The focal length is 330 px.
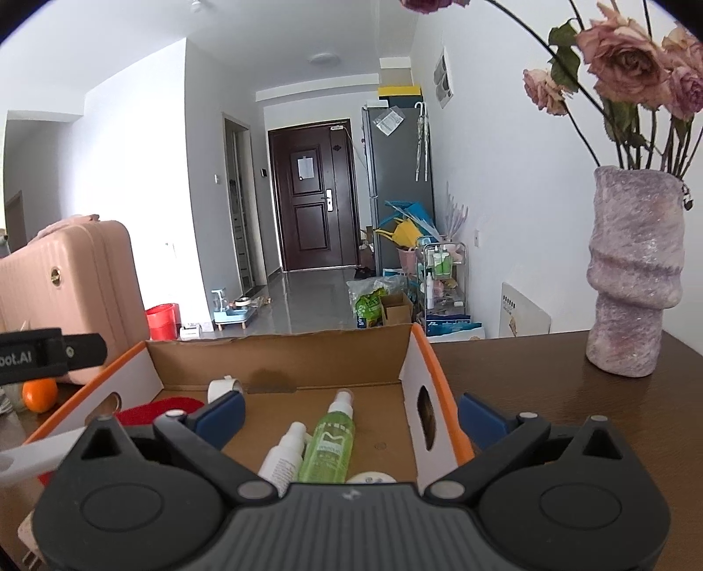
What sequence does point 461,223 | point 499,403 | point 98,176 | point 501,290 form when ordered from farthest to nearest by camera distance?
point 98,176, point 461,223, point 501,290, point 499,403

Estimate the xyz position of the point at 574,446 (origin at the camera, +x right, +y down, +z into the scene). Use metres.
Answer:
(0.055, 0.032, 0.063)

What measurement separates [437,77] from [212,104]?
217.2 cm

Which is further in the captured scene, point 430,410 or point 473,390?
point 473,390

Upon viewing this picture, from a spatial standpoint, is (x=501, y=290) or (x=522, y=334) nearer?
(x=522, y=334)

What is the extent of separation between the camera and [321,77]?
3.464 meters

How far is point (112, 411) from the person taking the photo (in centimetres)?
27.4

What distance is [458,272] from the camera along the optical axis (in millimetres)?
1795

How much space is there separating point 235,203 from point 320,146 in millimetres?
1604

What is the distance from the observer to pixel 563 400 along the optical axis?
0.934 ft

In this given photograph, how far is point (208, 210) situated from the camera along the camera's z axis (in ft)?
8.713

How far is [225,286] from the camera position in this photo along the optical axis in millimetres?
3043

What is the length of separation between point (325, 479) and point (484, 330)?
1518 mm

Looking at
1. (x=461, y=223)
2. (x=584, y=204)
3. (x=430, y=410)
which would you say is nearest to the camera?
(x=430, y=410)

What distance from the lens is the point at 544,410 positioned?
0.276 meters

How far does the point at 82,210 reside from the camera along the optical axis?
2.335 m

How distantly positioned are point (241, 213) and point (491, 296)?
3064 millimetres

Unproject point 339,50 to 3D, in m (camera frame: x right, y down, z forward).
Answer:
(-0.149, -2.902, 2.671)

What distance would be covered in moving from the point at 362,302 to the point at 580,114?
79.29 inches

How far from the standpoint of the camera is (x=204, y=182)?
100.91 inches

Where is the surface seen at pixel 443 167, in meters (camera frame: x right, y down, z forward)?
(0.668, -1.118, 2.187)

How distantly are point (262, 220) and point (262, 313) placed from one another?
5.011ft

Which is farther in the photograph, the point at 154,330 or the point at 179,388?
the point at 154,330
